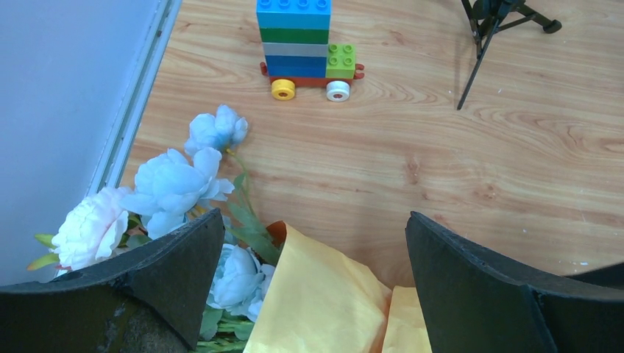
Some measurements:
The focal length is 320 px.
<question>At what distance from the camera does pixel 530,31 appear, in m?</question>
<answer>0.421 meters.</answer>
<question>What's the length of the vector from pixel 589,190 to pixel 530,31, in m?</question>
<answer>0.221 meters.</answer>
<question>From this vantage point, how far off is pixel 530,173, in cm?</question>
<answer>36.9 centimeters.</answer>
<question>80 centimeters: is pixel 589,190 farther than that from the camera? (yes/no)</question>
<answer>No.</answer>
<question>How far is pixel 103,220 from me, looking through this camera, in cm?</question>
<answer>22.0 centimeters.</answer>
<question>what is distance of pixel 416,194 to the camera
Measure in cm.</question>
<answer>35.8 centimeters.</answer>
